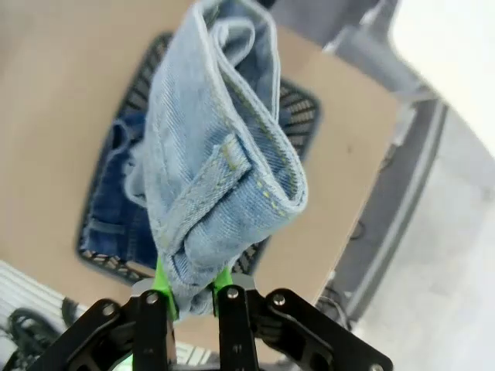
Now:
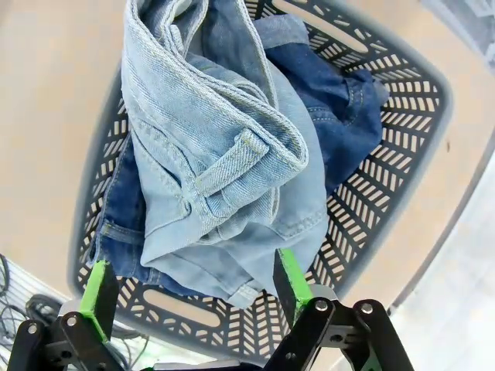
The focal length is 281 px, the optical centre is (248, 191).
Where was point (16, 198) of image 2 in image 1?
[17, 204]
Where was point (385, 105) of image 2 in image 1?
[289, 122]
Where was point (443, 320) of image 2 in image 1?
[402, 325]
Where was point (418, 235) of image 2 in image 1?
[335, 220]
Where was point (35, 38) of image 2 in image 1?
[43, 76]
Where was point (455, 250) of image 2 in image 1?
[404, 261]
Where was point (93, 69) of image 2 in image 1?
[89, 104]
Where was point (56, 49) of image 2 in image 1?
[60, 87]
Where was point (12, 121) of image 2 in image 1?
[19, 140]
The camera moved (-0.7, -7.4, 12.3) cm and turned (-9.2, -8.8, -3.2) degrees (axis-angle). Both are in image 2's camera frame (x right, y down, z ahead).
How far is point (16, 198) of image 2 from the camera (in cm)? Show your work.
In image 1: (17, 204)
Lens distortion: too large to triangulate
Depth by eye ≈ 31.3 cm
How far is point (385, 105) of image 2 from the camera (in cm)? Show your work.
In image 1: (289, 122)
Lens distortion: too large to triangulate
Depth by eye ≈ 24.8 cm
